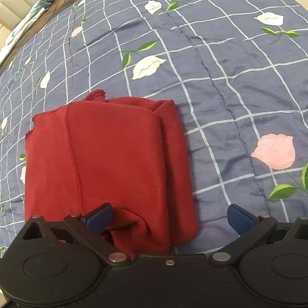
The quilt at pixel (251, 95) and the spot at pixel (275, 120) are 0.045 m apart.
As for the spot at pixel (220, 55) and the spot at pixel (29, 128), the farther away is the spot at pixel (29, 128).
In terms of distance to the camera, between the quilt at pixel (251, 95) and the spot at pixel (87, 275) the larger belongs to the quilt at pixel (251, 95).
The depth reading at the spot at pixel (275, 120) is 0.168 m.
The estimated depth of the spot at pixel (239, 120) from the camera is 0.187 m.
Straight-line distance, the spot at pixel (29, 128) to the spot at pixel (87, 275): 0.433 m.
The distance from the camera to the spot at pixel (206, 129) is 0.201 m.
